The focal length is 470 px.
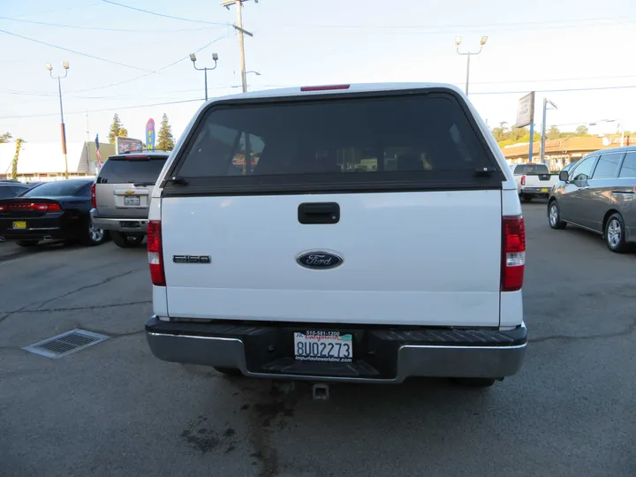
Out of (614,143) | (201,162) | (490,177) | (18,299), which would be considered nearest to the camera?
(490,177)

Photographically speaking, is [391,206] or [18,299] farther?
[18,299]

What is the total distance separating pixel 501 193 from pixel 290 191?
43.3 inches

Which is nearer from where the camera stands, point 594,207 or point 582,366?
point 582,366

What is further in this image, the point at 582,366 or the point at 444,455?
the point at 582,366

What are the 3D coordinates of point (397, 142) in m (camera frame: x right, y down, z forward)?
(0.47, -0.56, 2.75)

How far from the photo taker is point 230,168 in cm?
289

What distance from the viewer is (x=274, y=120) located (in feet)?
9.66

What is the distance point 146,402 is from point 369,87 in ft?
8.76

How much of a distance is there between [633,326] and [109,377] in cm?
492

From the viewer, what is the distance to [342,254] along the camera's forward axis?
252cm

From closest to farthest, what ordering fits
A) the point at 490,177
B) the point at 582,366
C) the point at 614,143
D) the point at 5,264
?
the point at 490,177, the point at 582,366, the point at 5,264, the point at 614,143

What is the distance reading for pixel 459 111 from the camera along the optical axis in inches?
107

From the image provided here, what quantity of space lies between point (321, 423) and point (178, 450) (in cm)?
89

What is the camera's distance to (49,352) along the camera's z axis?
4.40 metres

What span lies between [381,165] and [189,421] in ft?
6.83

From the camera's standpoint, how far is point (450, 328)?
2.55 meters

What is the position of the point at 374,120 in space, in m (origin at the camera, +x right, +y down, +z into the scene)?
(0.34, -0.71, 2.82)

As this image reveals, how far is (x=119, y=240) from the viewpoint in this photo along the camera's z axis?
9.70m

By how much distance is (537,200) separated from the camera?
2084 cm

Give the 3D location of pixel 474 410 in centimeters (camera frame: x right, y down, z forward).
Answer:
(106, 116, 318)

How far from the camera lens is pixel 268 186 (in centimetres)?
259

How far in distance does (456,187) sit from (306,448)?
174 centimetres
